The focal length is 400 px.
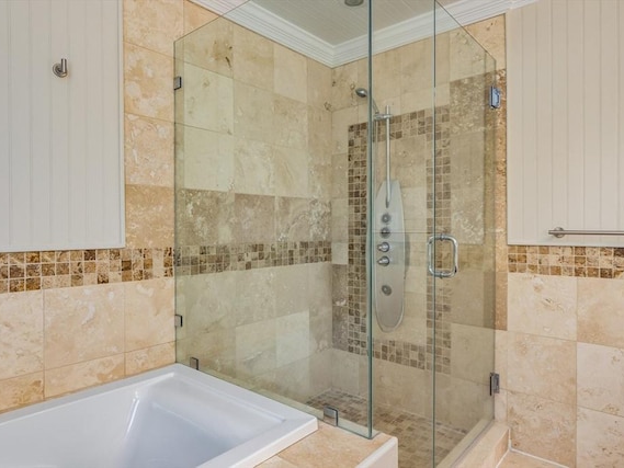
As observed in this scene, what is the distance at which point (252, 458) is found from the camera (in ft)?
3.53

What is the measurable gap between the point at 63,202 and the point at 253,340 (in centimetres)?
92

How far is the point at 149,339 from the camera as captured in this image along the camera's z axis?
1742mm

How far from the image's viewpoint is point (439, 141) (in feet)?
5.38

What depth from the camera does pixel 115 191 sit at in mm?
1607

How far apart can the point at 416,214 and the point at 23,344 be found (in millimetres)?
1522

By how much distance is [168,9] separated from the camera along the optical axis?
1792 millimetres

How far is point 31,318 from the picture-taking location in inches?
55.2

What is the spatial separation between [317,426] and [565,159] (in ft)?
5.18

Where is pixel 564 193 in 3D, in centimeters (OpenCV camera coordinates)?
(115, -18, 184)

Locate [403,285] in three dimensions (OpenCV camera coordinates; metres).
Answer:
(0.36, 0.20, 1.58)

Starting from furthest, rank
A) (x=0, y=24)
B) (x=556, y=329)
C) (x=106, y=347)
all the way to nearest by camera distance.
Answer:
(x=556, y=329) > (x=106, y=347) > (x=0, y=24)

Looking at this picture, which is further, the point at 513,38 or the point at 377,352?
the point at 513,38

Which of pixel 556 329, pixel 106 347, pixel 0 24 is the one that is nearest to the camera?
pixel 0 24

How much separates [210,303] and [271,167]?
2.20 feet

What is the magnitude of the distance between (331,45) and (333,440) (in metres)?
1.42

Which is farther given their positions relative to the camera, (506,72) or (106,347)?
(506,72)

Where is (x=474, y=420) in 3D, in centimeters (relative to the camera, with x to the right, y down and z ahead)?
(76, 87, 189)

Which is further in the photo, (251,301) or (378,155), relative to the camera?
(251,301)

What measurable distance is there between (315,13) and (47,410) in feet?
5.83

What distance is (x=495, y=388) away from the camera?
2040mm

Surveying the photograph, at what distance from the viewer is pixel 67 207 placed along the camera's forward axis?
148 centimetres

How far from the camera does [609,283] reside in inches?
68.6
